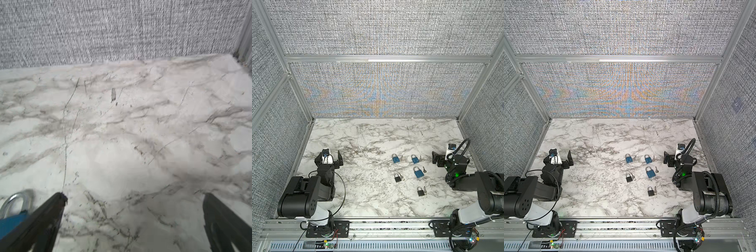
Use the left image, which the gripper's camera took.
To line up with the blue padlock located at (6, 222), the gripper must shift left.
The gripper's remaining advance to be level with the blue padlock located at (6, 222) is 1 in.
